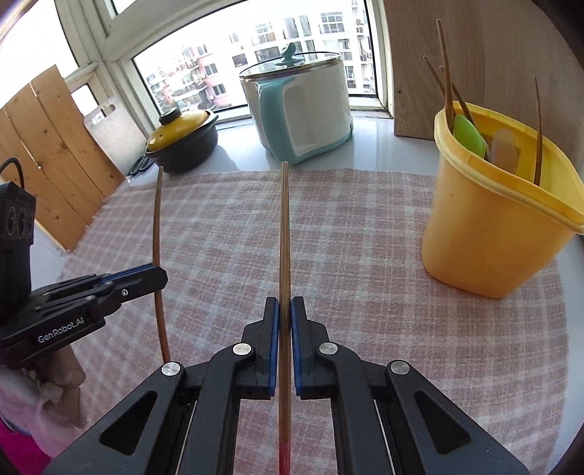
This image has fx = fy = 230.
please estimate depth for the point at [368, 221]
I need it in mm. A rough figure will do. Tell me briefly.
=> The depth is 255 mm.
Quick one: depth of the point at [261, 154] in mm? A rough figure will do. Tell me briefly.
=> 398 mm from the camera.
is the camera less than 90 mm away from the point at [397, 353]
(Y/N)
=> N
From the camera's point of view, is the point at [134, 377] or the point at [149, 126] farther away? Tell me briefly.
=> That would be the point at [149, 126].
How far is the point at [369, 367] from where the picture was taken in mm? A rough figure will do. Tell me briefly.
=> It's roughly 71 mm from the lens.
